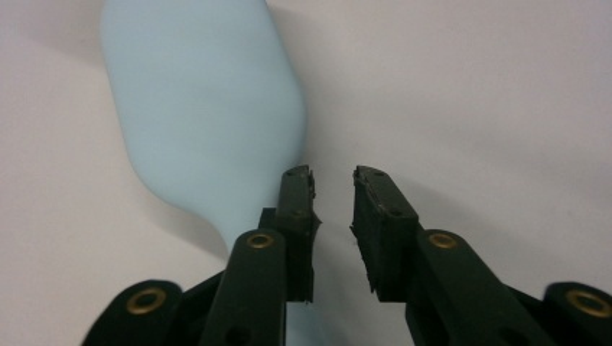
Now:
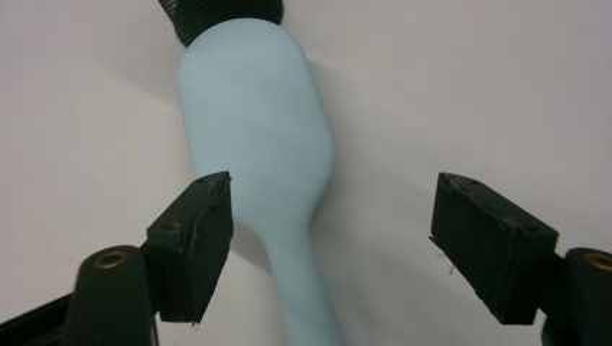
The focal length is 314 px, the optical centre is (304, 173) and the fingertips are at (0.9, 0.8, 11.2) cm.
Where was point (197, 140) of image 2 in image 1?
[129, 108]
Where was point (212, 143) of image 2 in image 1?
[149, 111]
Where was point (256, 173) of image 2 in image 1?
[205, 145]
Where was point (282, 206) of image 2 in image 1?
[240, 184]
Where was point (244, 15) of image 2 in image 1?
out of view
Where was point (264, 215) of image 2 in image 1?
[217, 196]
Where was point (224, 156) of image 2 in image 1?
[165, 126]
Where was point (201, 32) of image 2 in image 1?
out of view
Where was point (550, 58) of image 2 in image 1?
out of view
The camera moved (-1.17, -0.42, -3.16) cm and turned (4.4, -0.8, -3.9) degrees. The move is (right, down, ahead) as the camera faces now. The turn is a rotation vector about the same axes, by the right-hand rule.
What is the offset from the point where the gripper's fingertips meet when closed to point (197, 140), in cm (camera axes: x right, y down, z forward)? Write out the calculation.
In image 1: (129, 108)
Lens distortion: small
Corrected for the turn = (129, 108) rotated by (-4.4, 0.8, 3.9) degrees = (141, 122)
Parallax in x = 141 - 197 = -56 px
Pixels from centre = 141 - 304 = -163 px
Depth = (focal length × move right - pixels from centre × move ahead) / parallax = (314 × (-1.17) - (-163) × (-3.16)) / (-56) = (-367.38 - 515.08) / (-56) = -882.46 / (-56) = 15.8 cm
Right of the camera = (x - centre x) × depth / focal length = (197 - 304) × 15.8 / 314 = -5.4 cm
Down from the camera = (y - centre y) × depth / focal length = (140 - 173) × 15.8 / 314 = -1.7 cm
Offset = (right, down, depth) - fingertips = (-5.4, -1.7, 15.8) - (0.9, 0.8, 11.2) = (-6.3, -2.5, 4.6) cm
Between the fingers? no
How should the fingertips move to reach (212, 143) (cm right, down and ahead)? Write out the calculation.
In image 1: (149, 111)
Lens distortion: small
Corrected for the turn = (149, 111) rotated by (-4.4, 0.8, 3.9) degrees = (160, 126)
Parallax in x = 160 - 212 = -52 px
Pixels from centre = 160 - 304 = -144 px
Depth = (focal length × move right - pixels from centre × move ahead) / parallax = (314 × (-1.17) - (-144) × (-3.16)) / (-52) = (-367.38 - 455.04) / (-52) = -822.42 / (-52) = 15.8 cm
Right of the camera = (x - centre x) × depth / focal length = (212 - 304) × 15.8 / 314 = -4.6 cm
Down from the camera = (y - centre y) × depth / focal length = (143 - 173) × 15.8 / 314 = -1.5 cm
Offset = (right, down, depth) - fingertips = (-4.6, -1.5, 15.8) - (0.9, 0.8, 11.2) = (-5.5, -2.3, 4.6) cm
Between the fingers? no
